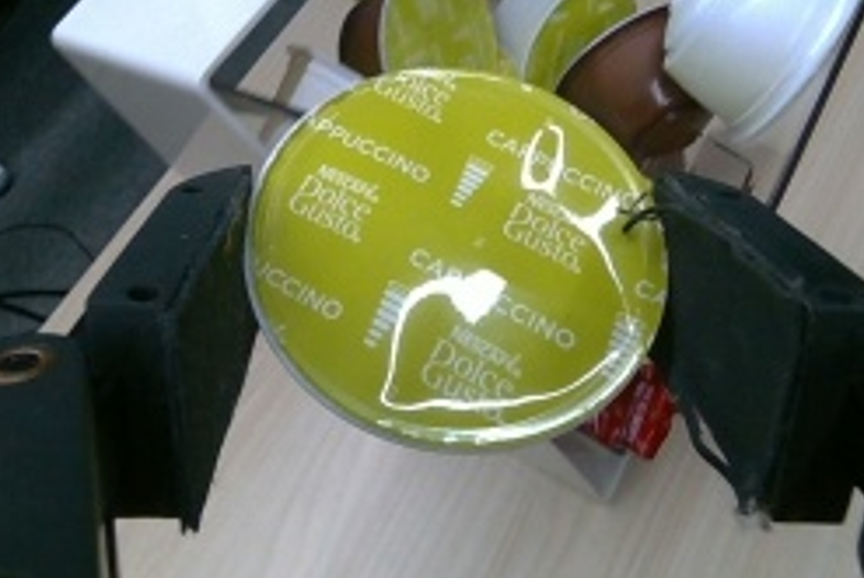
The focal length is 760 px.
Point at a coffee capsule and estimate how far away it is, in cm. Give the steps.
Position in the image: (452, 253)
Edge pixels: (456, 71), (456, 450)
Size in pixels = 450 - 71 = 379 px
True size ≈ 5.2 cm
Distance = focal length × true size / size in pixels = 760 × 5.2 / 379 = 10.4 cm
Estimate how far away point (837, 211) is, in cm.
35.6
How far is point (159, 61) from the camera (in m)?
0.176
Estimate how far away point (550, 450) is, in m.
0.292
